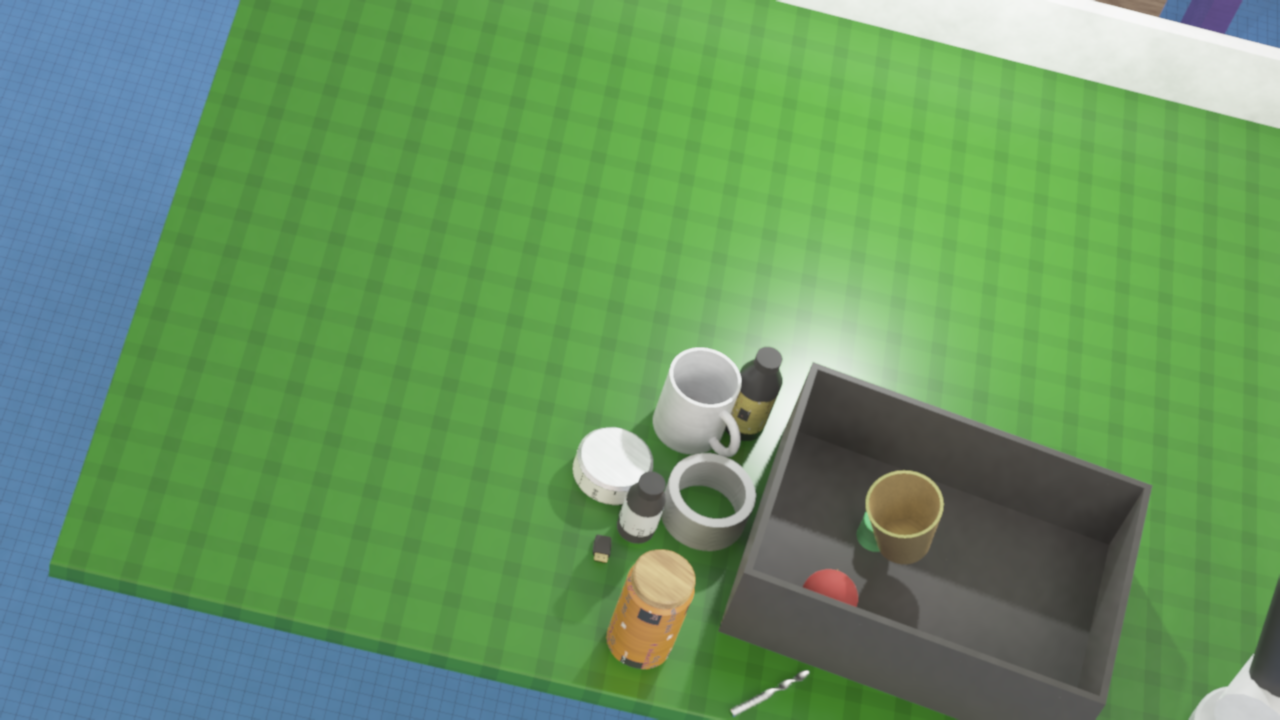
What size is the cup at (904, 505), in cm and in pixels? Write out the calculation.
Physical size: about 9.7 cm
Edge pixels: (894, 472), (921, 558)
Size in pixels = sqrt((921 - 894)^2 + (558 - 472)^2) = 90 px
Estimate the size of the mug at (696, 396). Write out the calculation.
Physical size: about 11.8 cm
Edge pixels: (696, 453), (697, 348)
Size in pixels = sqrt((697 - 696)^2 + (453 - 348)^2) = 105 px
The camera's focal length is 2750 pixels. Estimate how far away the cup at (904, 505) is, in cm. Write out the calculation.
Depth = focal length * physical size / size in pixels = 2750 * 9.7 / 90 = 296.4 cm
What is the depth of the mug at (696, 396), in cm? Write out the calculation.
Depth = focal length * physical size / size in pixels = 2750 * 11.8 / 105 = 309.0 cm
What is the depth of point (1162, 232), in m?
3.443
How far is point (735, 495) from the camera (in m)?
3.049
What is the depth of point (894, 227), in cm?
335.7
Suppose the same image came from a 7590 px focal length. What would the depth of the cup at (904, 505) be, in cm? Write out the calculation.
Depth = focal length * physical size / size in pixels = 7590 * 9.7 / 90 = 818.0 cm
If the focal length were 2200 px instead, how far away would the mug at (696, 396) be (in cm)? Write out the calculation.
Depth = focal length * physical size / size in pixels = 2200 * 11.8 / 105 = 247.2 cm
